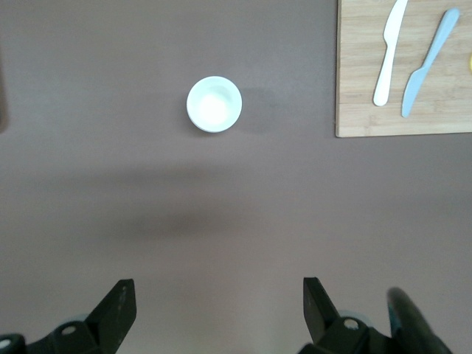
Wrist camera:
- How far must the end effector move forward until its tips are level with the wooden cutting board at (361, 88), in mm? Digits only.
= 319
- Which side of the fingers is the wooden cutting board at (361, 88) on, and how far over, in mm? Digits only. Use signs: + is right.
= 216
